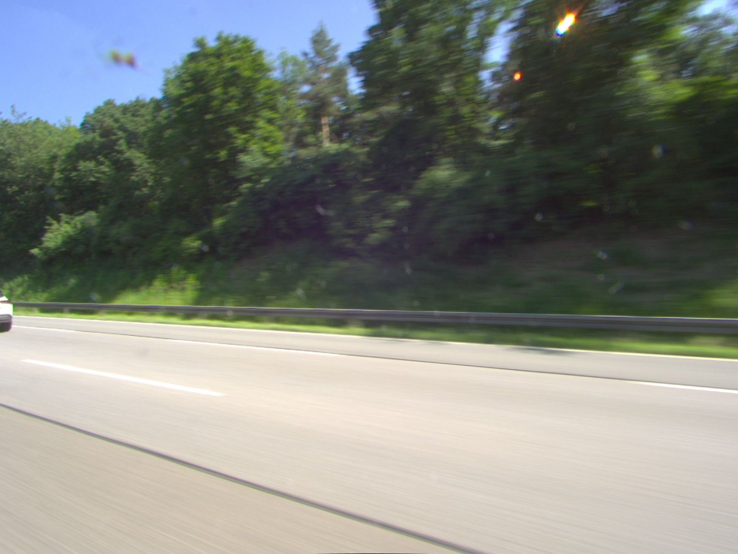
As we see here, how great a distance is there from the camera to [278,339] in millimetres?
13509

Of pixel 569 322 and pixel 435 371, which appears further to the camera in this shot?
pixel 569 322

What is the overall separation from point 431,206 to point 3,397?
1763cm

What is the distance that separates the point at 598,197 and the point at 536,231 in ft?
8.36

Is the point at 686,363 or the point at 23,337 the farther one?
the point at 23,337

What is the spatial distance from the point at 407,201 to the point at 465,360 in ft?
52.5

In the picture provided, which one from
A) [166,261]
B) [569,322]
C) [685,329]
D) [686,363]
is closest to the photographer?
[686,363]

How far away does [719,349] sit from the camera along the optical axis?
11.5 m

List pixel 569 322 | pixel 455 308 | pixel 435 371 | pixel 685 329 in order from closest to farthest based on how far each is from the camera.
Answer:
pixel 435 371 → pixel 685 329 → pixel 569 322 → pixel 455 308

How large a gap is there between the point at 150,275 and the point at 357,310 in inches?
740

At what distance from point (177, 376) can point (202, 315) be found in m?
16.5

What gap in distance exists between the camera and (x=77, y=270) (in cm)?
3647

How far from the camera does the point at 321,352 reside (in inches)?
425

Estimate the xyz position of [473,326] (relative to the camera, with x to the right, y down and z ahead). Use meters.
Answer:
(3.61, 1.65, 15.63)

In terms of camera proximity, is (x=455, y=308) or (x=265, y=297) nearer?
(x=455, y=308)

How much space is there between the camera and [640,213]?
16.7 metres

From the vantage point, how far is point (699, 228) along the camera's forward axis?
16410 millimetres

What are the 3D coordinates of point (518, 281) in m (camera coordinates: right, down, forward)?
(5.61, 0.18, 16.94)

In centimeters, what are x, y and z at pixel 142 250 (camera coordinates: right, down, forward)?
(-1642, -181, 3287)

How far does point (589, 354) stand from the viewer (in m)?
10.2

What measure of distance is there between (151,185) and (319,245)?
25.4 meters

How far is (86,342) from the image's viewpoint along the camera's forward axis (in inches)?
506

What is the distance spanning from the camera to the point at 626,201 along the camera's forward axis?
1690cm
